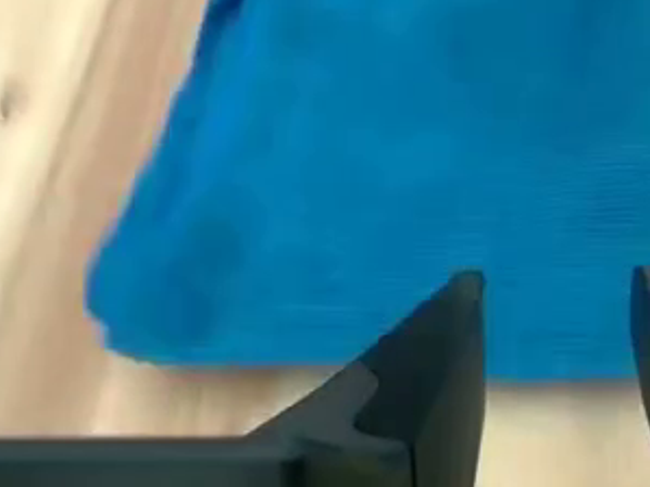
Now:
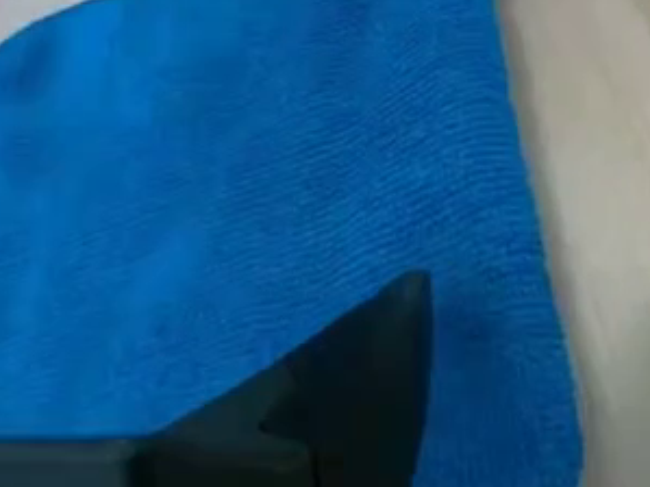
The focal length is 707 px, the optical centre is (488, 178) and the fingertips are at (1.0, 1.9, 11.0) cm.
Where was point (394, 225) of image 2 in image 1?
[593, 187]
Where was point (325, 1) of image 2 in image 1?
[559, 17]
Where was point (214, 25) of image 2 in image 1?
out of view
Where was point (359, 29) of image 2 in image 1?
[584, 50]
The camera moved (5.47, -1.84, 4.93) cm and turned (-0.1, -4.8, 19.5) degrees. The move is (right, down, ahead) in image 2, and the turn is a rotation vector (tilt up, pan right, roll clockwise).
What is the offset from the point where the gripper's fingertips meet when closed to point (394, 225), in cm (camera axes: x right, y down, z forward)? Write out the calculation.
In image 1: (593, 187)
Lens distortion: small
With the camera's turn undone = (593, 187) rotated by (0.1, 4.8, -19.5) degrees = (650, 140)
Shift in x = 650 - 394 = 256 px
Pixels from centre = 650 - 488 = 162 px
Depth = (focal length · move right - pixels from centre · move ahead) / shift = (707 · 5.47 - 162 · 4.93) / 256 = (3867.29 - 798.66) / 256 = 3068.63 / 256 = 12.0 cm
Right of the camera = (x - centre x) · depth / focal length = (394 - 488) · 12.0 / 707 = -1.6 cm
Down from the camera = (y - centre y) · depth / focal length = (225 - 178) · 12.0 / 707 = 0.8 cm
Offset = (right, down, depth) - fingertips = (-1.6, 0.8, 12.0) - (1.0, 1.9, 11.0) = (-2.6, -1.1, 1.0) cm
Would the fingertips close on that exact spot? maybe
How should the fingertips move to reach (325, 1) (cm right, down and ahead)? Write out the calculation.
In image 1: (559, 17)
Lens distortion: small
With the camera's turn undone = (559, 17) rotated by (0.1, 4.8, -19.5) degrees = (559, -10)
Shift in x = 559 - 325 = 234 px
Pixels from centre = 559 - 488 = 71 px
Depth = (focal length · move right - pixels from centre · move ahead) / shift = (707 · 5.47 - 71 · 4.93) / 234 = (3867.29 - 350.03) / 234 = 3517.26 / 234 = 15.0 cm
Right of the camera = (x - centre x) · depth / focal length = (325 - 488) · 15.0 / 707 = -3.5 cm
Down from the camera = (y - centre y) · depth / focal length = (1 - 178) · 15.0 / 707 = -3.8 cm
Offset = (right, down, depth) - fingertips = (-3.5, -3.8, 15.0) - (1.0, 1.9, 11.0) = (-4.5, -5.7, 4.0) cm
Would the fingertips close on that exact spot? no
